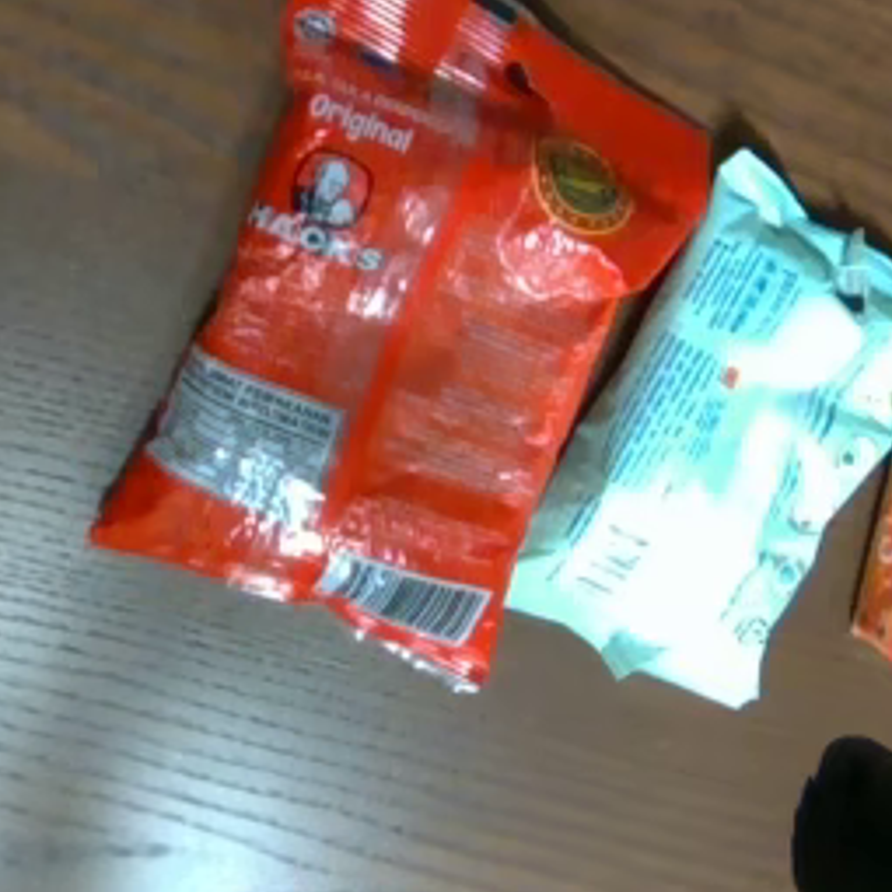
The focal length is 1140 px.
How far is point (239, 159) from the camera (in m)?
0.286
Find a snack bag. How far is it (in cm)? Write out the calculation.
Pixel: (484, 183)
Opposite edges: (304, 601), (528, 20)
Apparent span = sqrt((528 - 304)^2 + (601 - 20)^2) = 623 px
Actual span: about 15.0 cm
Distance from the camera = focal length * actual span / apparent span = 1140 * 15.0 / 623 = 27.4 cm
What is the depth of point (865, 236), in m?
0.303
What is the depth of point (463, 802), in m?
0.332
